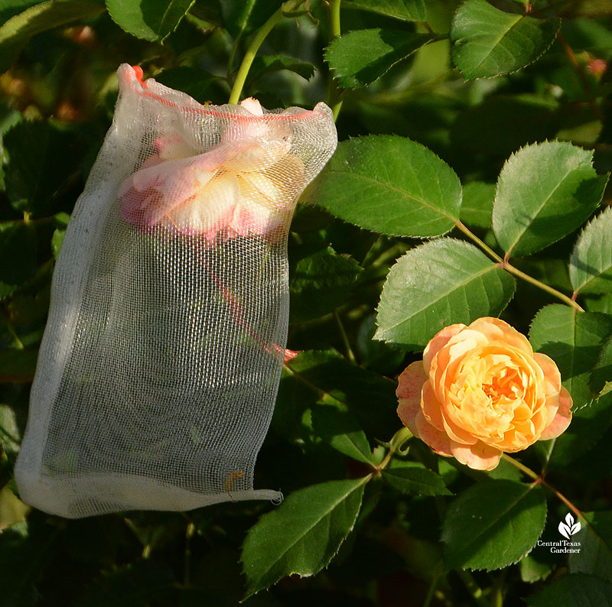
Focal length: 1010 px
### What is the length of the mesh bag at x=168, y=306 at its widest or tallest, whichever is longer?
14.3 cm

### The mesh bag at x=168, y=306 — how wide is it in reality?
8.1 cm

### Check the length of the open rose flower at x=218, y=181.
6.1 cm

